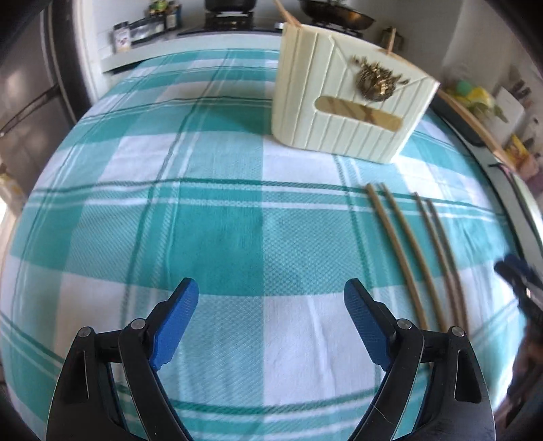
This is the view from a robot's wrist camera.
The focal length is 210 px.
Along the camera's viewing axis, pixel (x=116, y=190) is 161 millimeters out.
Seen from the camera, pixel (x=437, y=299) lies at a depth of 134 millimeters.
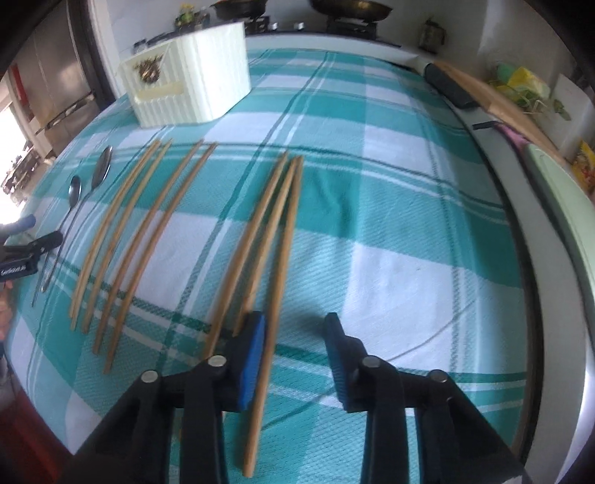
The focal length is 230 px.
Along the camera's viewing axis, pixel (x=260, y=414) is 101 millimeters out.
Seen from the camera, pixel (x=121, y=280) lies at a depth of 140 millimeters.
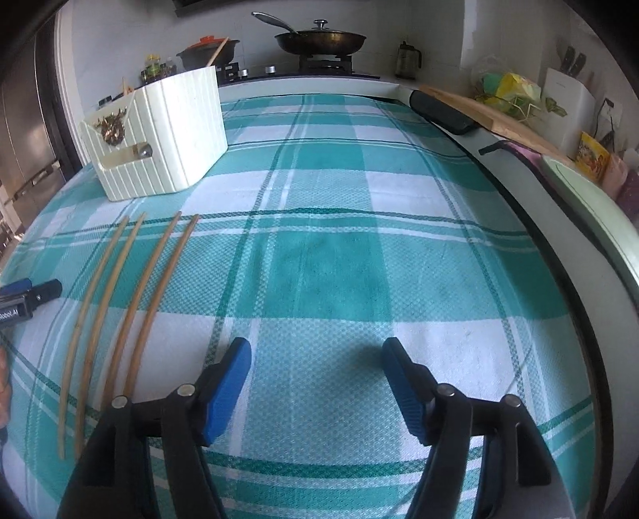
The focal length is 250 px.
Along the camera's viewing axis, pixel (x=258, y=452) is 88 millimeters out.
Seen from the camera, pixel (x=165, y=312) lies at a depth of 133 millimeters.
